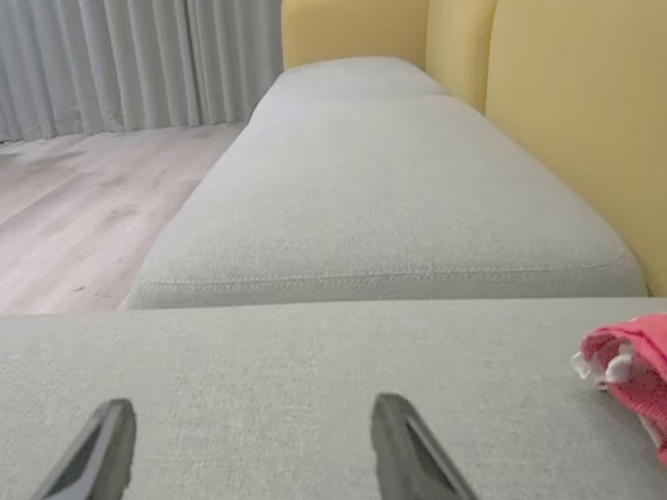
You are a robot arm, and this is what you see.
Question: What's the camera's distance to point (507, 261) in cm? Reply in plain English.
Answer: Point (507, 261) has a depth from the camera of 62.3 centimetres.

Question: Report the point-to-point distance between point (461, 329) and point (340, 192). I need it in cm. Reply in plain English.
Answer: The Euclidean distance from point (461, 329) to point (340, 192) measures 38.3 centimetres.

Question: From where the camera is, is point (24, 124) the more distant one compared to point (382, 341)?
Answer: yep

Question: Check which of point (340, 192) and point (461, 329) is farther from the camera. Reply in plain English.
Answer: Out of point (340, 192) and point (461, 329), the one further from the camera is point (340, 192).

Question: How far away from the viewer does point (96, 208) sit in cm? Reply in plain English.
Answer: The distance from the camera to point (96, 208) comes out to 216.6 centimetres.

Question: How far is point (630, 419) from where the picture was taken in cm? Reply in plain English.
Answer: The z-distance from the camera to point (630, 419) is 30.6 centimetres.

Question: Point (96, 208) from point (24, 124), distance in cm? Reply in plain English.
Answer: Measured point to point, point (96, 208) and point (24, 124) are 202.7 centimetres apart.

